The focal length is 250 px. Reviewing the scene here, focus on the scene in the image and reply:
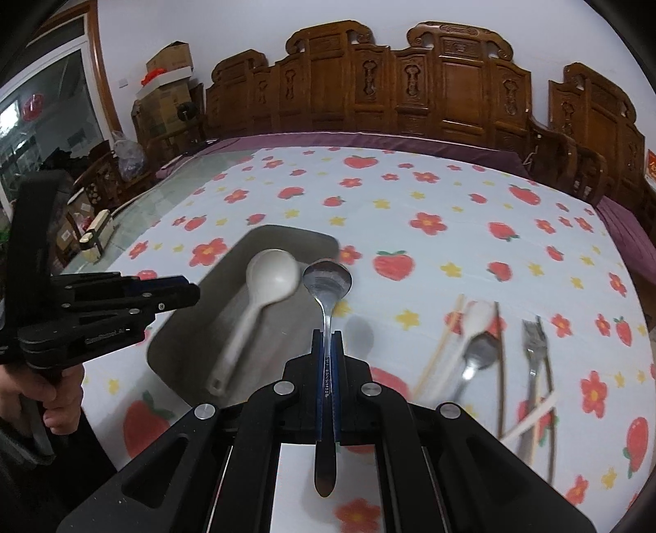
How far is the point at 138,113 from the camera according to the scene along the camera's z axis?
1229 millimetres

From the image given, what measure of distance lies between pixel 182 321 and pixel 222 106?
6.126ft

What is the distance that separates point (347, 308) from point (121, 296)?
21.6 cm

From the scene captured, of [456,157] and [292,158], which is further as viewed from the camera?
[456,157]

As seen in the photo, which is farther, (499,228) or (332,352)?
(499,228)

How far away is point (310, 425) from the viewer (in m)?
0.07

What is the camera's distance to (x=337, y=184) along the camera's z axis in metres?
0.47

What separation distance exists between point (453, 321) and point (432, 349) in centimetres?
4.1

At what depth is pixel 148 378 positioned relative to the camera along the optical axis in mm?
221

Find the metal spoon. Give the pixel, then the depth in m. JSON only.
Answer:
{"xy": [327, 279], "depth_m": 0.149}

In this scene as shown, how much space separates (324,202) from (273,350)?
0.28 m

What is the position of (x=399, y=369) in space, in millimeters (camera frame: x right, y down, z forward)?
(65, 83, 208)

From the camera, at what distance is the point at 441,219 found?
1.152 ft

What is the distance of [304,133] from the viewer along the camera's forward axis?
1243mm

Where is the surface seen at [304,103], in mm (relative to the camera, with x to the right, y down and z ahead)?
(-127, -989, 1192)

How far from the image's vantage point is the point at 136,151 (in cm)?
129.4

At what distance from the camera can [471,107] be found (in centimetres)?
82.3

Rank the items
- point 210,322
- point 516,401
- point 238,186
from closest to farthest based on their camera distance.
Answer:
point 516,401 < point 210,322 < point 238,186
